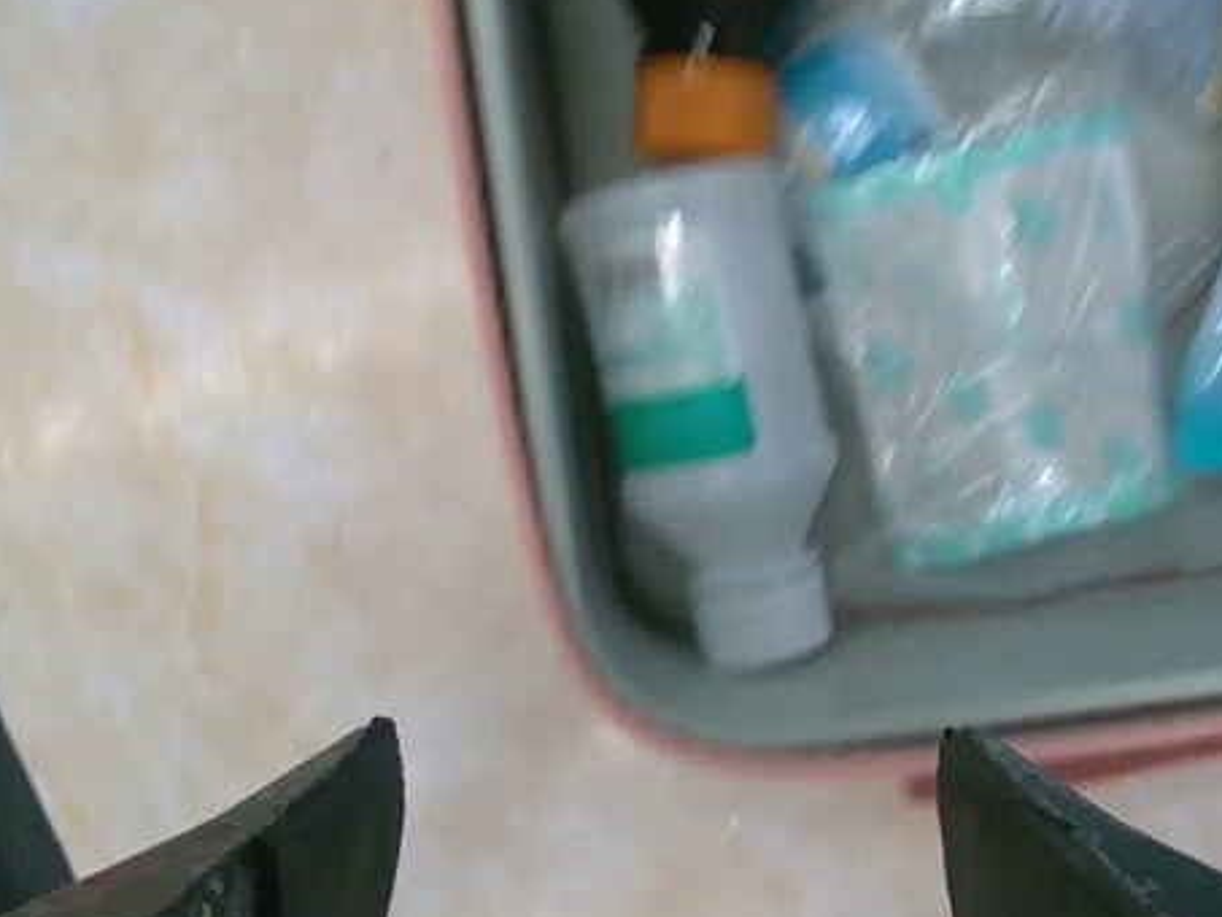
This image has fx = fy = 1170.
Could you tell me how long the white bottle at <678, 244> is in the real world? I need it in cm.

Around 10.1 cm long.

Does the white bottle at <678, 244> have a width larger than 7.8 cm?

no

